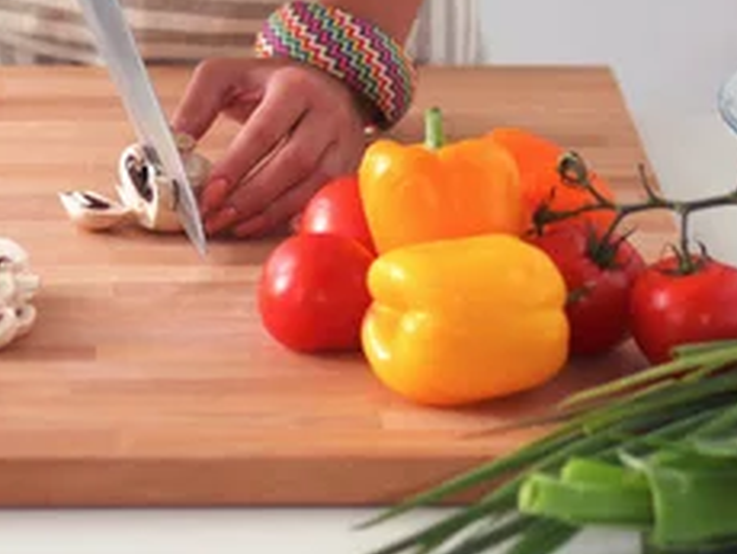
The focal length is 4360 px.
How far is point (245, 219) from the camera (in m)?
2.14
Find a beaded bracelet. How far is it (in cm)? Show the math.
Location: (344, 52)
Edge pixels: (273, 14), (411, 91)
Span in pixels = sqrt((411 - 273)^2 + (91 - 14)^2) = 158 px
True span ≈ 8.1 cm
Depth = focal length * true span / span in pixels = 4360 * 8.1 / 158 = 223.5 cm
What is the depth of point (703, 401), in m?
1.89
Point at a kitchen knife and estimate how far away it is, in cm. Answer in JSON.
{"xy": [126, 59], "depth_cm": 215.1}
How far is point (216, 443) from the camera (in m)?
1.92
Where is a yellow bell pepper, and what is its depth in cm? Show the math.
Location: (466, 318)
Edge pixels: (363, 331), (565, 309)
Span in pixels = sqrt((565 - 363)^2 + (331 - 309)^2) = 203 px
True span ≈ 9.1 cm
Depth = focal length * true span / span in pixels = 4360 * 9.1 / 203 = 195.4 cm
